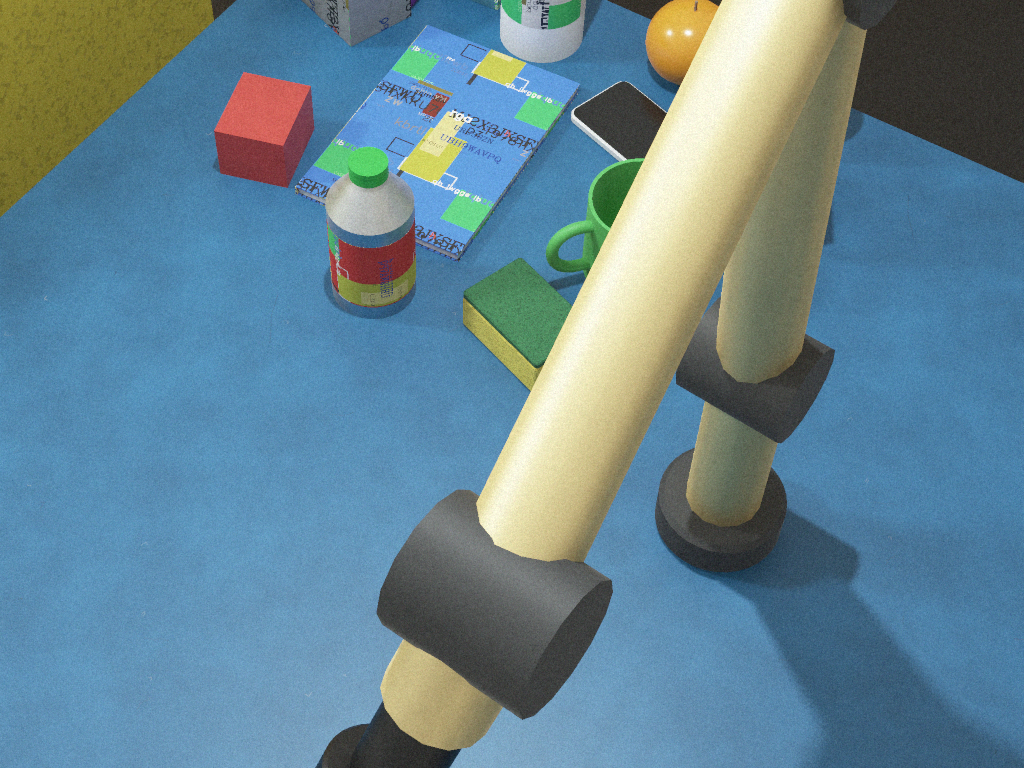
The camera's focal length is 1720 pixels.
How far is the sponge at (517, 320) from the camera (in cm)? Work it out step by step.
Actual size ≈ 6.9 cm
Opposite edges: (489, 349), (551, 287)
Apparent size = sqrt((551 - 489)^2 + (349 - 287)^2) = 88 px
Distance from the camera = focal length * actual size / apparent size = 1720 * 6.9 / 88 = 134.9 cm
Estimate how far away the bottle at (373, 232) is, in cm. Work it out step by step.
Actual size ≈ 6.5 cm
Opposite edges: (328, 234), (414, 231)
Apparent size = sqrt((414 - 328)^2 + (234 - 231)^2) = 86 px
Distance from the camera = focal length * actual size / apparent size = 1720 * 6.5 / 86 = 130.0 cm
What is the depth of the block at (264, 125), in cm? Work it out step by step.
Actual size ≈ 8.7 cm
Opposite edges: (253, 180), (274, 79)
Apparent size = sqrt((274 - 253)^2 + (180 - 79)^2) = 103 px
Distance from the camera = focal length * actual size / apparent size = 1720 * 8.7 / 103 = 145.3 cm
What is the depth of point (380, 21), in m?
1.558
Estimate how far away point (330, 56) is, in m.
1.548
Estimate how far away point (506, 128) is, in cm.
148.8
